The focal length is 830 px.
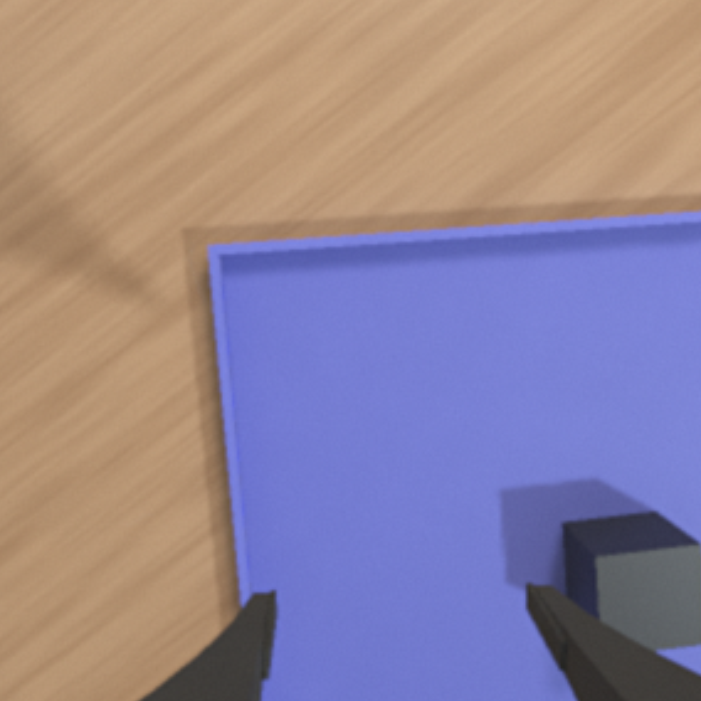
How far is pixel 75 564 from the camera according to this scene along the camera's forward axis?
0.216m

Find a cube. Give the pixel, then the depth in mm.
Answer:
(638,578), 196 mm

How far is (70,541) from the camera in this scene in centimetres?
21.5

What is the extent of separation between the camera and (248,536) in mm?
215

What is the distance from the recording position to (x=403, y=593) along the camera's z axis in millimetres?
220

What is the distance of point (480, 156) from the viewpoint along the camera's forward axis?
0.210 metres

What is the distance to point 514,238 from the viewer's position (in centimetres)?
21.0

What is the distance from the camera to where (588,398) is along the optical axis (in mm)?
217

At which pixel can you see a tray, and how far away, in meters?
[539, 418], 0.216 meters

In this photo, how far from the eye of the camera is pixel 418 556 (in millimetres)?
219
